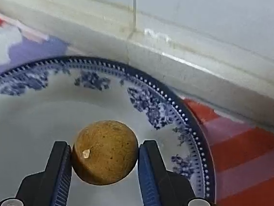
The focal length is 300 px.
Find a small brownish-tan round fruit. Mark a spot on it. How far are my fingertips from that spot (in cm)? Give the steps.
Where the fingertips would meet: pixel (107, 151), depth ≈ 12.9 cm
Small brownish-tan round fruit: pixel (105, 153), depth ≈ 10.8 cm
Ahead = object depth - fingertip depth = 10.8 - 12.9 = -2.1 cm
Right of the fingertips ≈ -0.1 cm
Down from the fingertips ≈ -0.5 cm
Total distance = sqrt(ahead^2 + right^2 + down^2) = sqrt((-2.1)^2 + (-0.1)^2 + (-0.5)^2) = 2.2 cm
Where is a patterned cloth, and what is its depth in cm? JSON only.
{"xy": [269, 172], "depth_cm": 18.9}
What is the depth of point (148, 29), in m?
0.23
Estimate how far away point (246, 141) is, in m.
0.21
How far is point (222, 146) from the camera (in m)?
0.21
